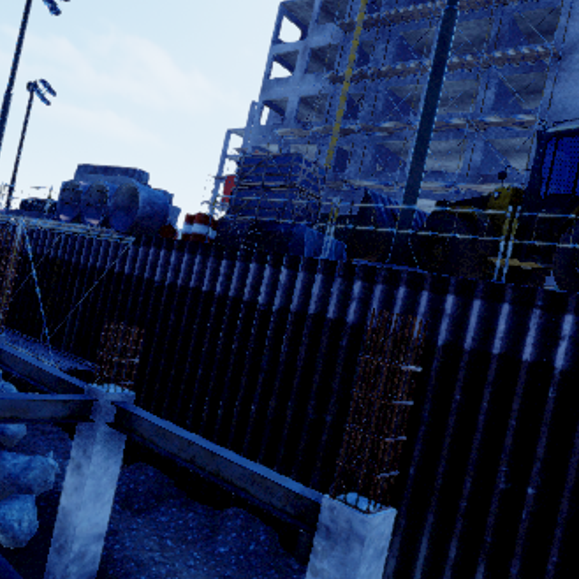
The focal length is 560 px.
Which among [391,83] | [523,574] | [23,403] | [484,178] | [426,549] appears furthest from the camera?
[391,83]

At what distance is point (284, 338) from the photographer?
12740 millimetres

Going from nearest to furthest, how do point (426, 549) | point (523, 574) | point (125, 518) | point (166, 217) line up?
point (523, 574) → point (426, 549) → point (125, 518) → point (166, 217)

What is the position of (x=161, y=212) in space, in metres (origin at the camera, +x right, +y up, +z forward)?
(-4.21, 2.49, 18.25)

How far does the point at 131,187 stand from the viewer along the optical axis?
1843 centimetres

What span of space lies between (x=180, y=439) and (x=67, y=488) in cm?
262

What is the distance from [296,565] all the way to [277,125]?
40.5 metres

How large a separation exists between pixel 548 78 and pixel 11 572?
36.3 meters

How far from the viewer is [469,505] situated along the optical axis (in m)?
9.65

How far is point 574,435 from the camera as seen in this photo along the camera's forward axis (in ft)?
29.0

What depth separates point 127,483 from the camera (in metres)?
13.8

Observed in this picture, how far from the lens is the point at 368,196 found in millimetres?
16821

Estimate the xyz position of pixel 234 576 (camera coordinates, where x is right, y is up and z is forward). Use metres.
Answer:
(-1.09, -5.62, 10.82)

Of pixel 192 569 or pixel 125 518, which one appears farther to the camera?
pixel 125 518

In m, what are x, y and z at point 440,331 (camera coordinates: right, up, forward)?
(2.76, -0.79, 10.43)

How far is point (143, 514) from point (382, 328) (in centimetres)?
936

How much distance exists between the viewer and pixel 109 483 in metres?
9.33

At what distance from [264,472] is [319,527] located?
3.80ft

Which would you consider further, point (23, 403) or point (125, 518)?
point (125, 518)

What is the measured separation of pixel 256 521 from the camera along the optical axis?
39.7 ft

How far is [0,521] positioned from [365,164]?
34808 millimetres

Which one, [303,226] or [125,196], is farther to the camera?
[125,196]

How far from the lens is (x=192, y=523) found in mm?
12457
